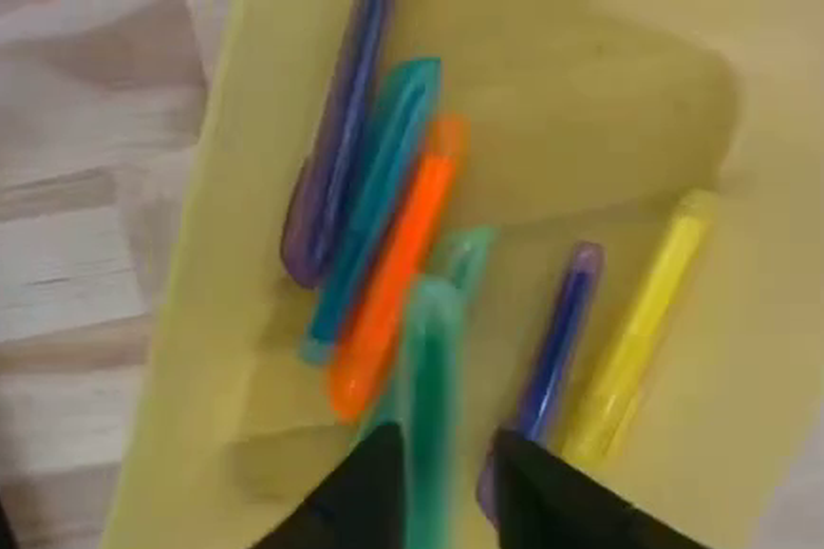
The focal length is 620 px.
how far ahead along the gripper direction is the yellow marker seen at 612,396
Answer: around 7.3 cm
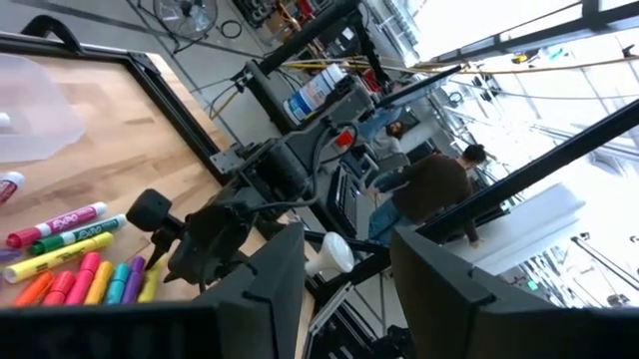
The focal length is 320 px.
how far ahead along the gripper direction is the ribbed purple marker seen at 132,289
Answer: around 25.0 cm
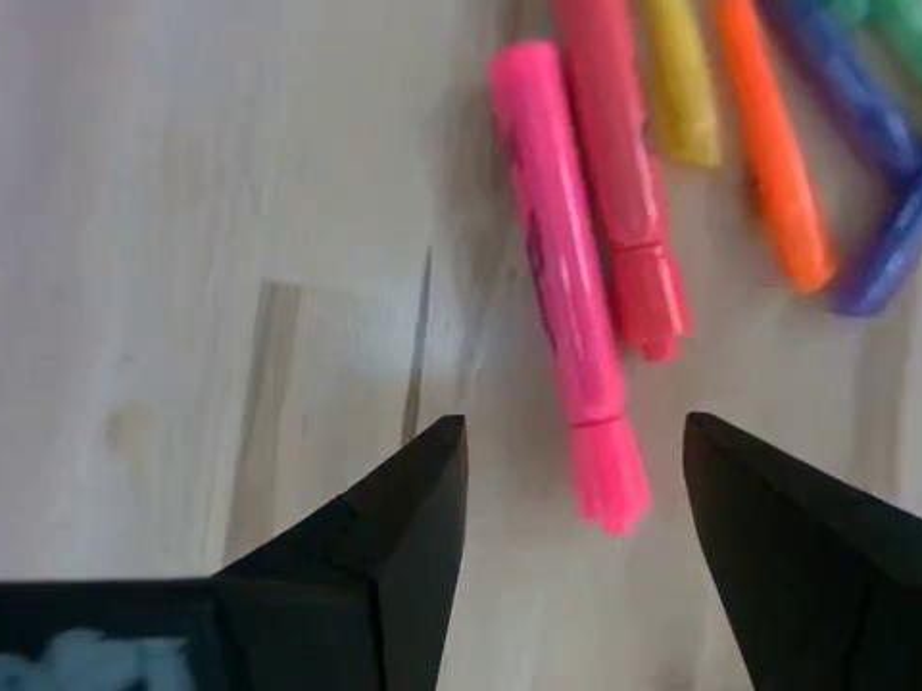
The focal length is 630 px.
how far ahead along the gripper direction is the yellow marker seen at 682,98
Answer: around 7.7 cm
